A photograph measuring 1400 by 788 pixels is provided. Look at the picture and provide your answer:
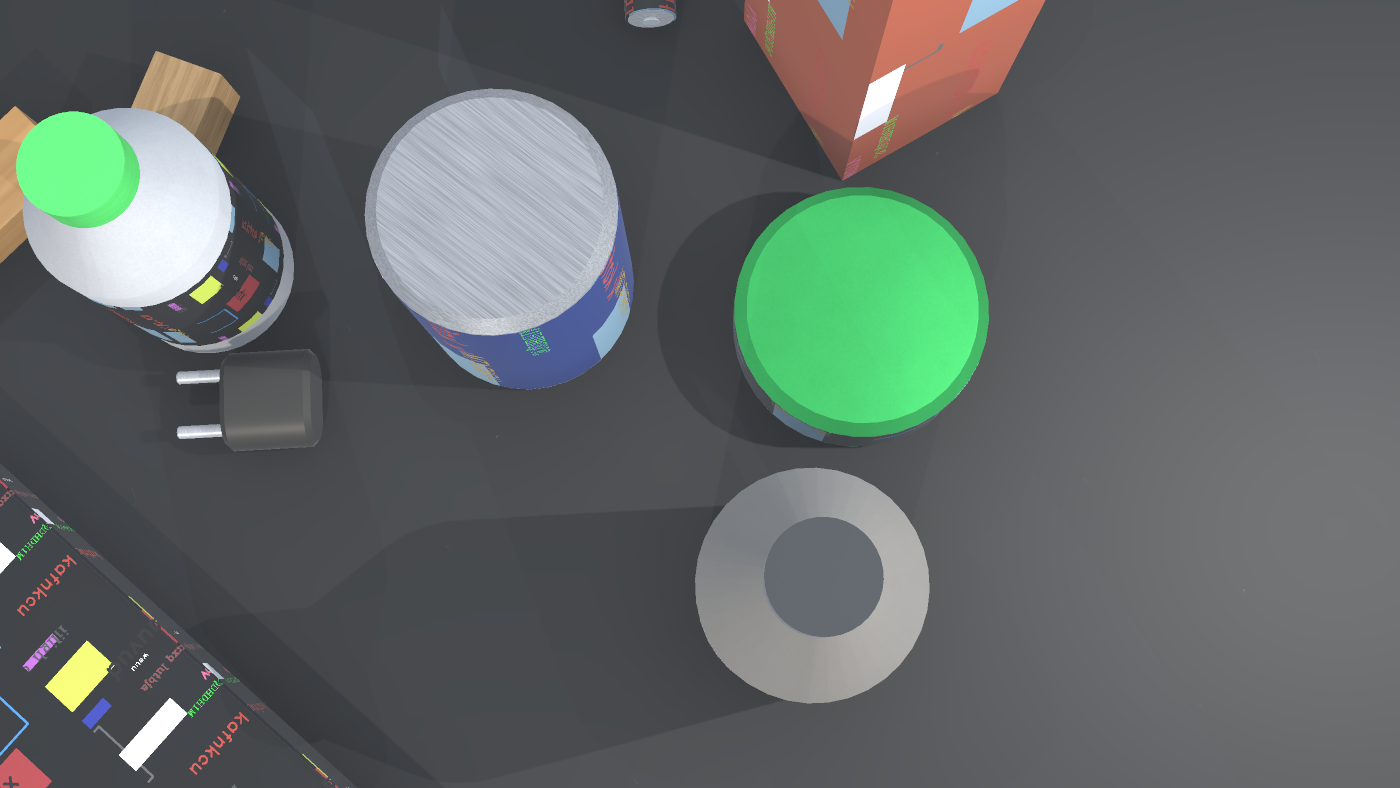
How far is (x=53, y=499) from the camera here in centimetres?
59.0

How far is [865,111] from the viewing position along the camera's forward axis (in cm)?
52.9

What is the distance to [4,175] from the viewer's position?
58.7cm

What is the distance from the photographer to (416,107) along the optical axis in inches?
24.02

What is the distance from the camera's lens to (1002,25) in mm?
523

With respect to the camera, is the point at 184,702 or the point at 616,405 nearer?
the point at 184,702

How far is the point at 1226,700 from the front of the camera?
577 millimetres

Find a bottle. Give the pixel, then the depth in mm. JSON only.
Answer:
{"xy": [812, 585], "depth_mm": 425}

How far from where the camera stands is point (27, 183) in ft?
1.537

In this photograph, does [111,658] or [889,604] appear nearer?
[889,604]

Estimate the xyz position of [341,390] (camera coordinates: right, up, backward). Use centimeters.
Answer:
(-12.6, 0.1, -59.5)

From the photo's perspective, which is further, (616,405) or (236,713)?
(616,405)

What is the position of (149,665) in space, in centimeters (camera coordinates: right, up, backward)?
(-18.1, -8.9, -55.9)

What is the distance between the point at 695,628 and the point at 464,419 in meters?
0.108

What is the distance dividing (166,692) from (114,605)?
1.33 inches

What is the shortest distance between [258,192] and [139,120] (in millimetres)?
103

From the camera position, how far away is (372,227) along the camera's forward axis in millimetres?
492

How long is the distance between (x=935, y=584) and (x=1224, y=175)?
179 mm
